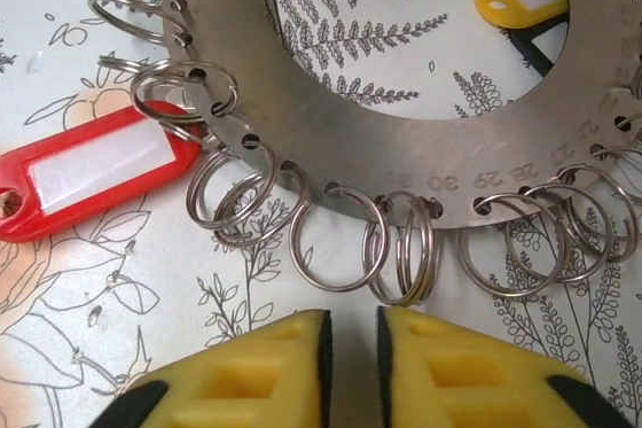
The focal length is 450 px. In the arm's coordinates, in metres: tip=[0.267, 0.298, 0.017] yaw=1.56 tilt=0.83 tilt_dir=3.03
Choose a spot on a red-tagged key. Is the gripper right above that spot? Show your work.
Red-tagged key: at (67, 177)
Going straight down, the gripper lands at: (353, 330)
Offset right in the image ≈ -0.065 m
Offset up in the image ≈ 0.033 m
Image right, in the arm's axes = (cos(yaw), sin(yaw)) = (cos(1.56), sin(1.56)) = (0.011, 1.000)
Image up, in the arm's axes = (-sin(yaw), cos(yaw)) = (-1.000, 0.011)
Move = offset right * image right + offset up * image up = -0.065 * (0.011, 1.000) + 0.033 * (-1.000, 0.011) = (-0.034, -0.065) m
New position = tip + move = (0.267, 0.298) + (-0.034, -0.065) = (0.233, 0.233) m
Length of the move = sqrt((-0.034)^2 + (-0.065)^2) = 0.073 m
Lined up (within 0.02 m)? 0.073 >= 0.02, so no
